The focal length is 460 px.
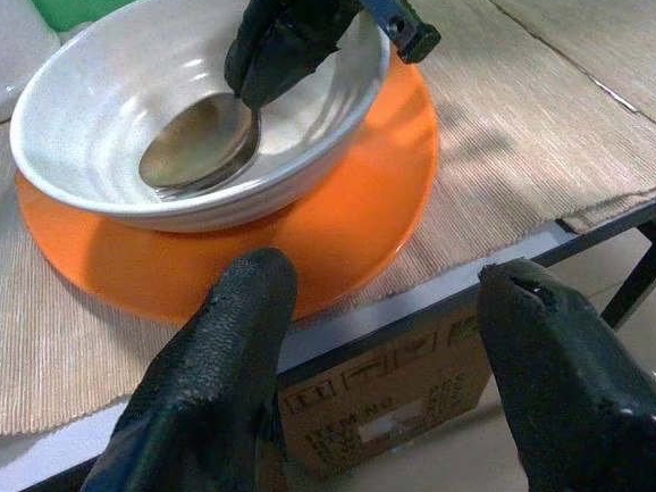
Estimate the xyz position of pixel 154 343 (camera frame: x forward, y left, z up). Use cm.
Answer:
(19.8, 7.3, -4.1)

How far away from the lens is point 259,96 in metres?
0.22

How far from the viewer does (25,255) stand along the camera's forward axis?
0.24 meters

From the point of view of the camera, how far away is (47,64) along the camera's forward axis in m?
0.21

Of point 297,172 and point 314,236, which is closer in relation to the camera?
point 297,172

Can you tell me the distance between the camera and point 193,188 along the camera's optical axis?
21.5 cm

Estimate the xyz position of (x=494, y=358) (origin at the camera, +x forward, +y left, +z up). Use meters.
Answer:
(0.091, -0.033, -0.022)

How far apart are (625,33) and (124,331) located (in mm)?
322

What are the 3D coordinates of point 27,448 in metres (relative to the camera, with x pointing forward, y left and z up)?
(0.186, 0.117, -0.079)

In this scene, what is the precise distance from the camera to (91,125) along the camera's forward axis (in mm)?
222

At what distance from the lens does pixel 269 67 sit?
0.657ft

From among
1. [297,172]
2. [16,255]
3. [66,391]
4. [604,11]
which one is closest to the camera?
[297,172]

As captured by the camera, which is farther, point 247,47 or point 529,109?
point 529,109

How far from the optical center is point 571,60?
0.865 feet

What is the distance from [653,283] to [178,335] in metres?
0.64

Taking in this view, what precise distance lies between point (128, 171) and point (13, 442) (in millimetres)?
123

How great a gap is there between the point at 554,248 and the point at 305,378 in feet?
0.40

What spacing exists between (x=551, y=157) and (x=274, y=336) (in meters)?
0.20

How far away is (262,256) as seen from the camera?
0.301ft

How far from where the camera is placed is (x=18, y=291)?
227 millimetres

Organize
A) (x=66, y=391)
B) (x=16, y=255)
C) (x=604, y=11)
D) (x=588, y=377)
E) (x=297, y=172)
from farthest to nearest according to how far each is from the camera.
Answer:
(x=604, y=11)
(x=16, y=255)
(x=66, y=391)
(x=297, y=172)
(x=588, y=377)

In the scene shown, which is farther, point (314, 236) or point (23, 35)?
point (23, 35)

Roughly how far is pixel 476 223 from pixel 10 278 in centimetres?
22.6
